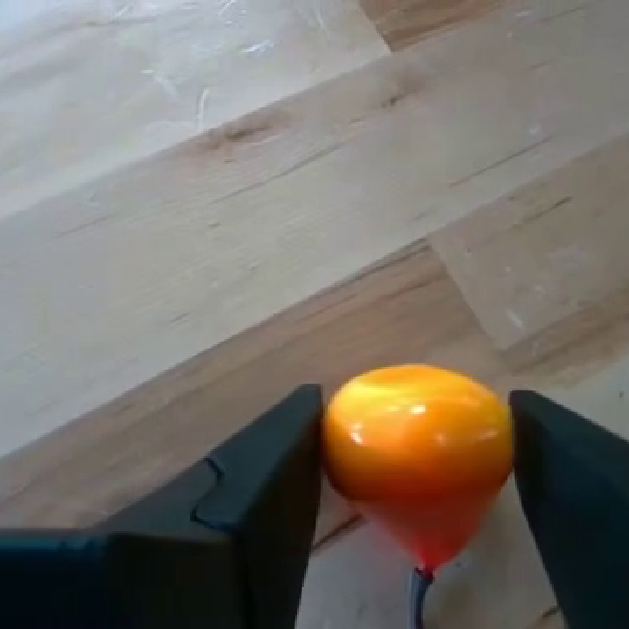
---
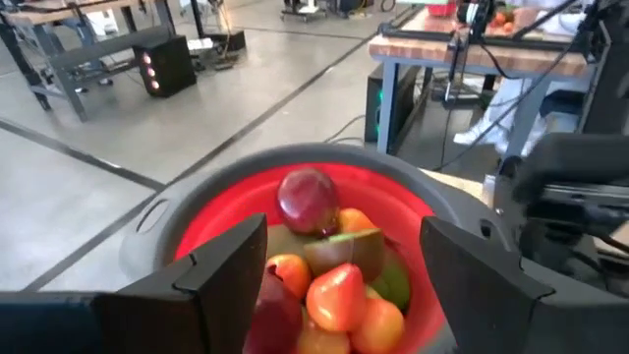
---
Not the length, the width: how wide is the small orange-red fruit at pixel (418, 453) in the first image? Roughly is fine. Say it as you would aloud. Thirty-one millimetres
